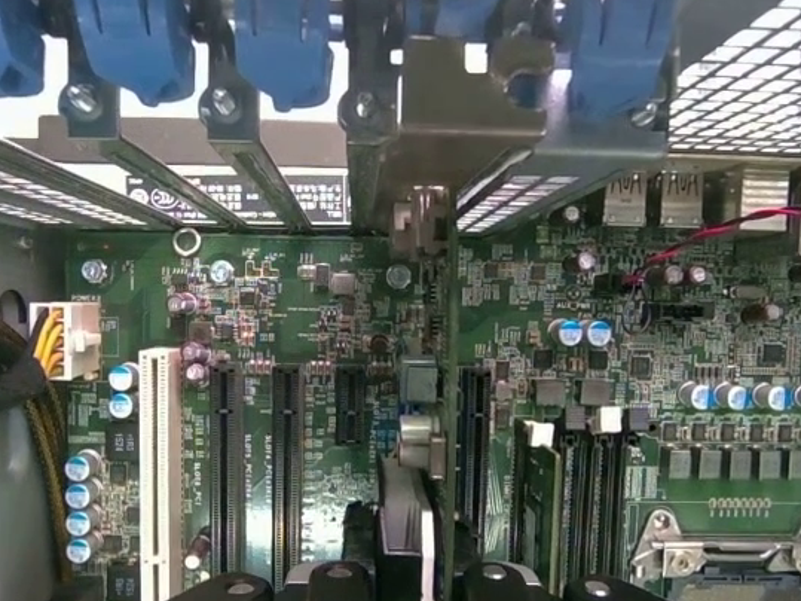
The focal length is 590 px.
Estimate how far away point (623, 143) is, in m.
0.086
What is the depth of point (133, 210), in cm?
15.6
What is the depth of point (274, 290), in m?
0.194
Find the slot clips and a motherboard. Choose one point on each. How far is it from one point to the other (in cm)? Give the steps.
Slot clips: at (134, 34), depth: about 7.0 cm
Motherboard: at (344, 317), depth: about 19.5 cm
Difference in the image plane: about 3.6 cm
Depth difference = 19.5 - 7.0 = 12.5 cm
Total distance = sqrt(difference in the image plane^2 + depth difference^2) = sqrt(3.6^2 + 12.5^2) = 13.0 cm
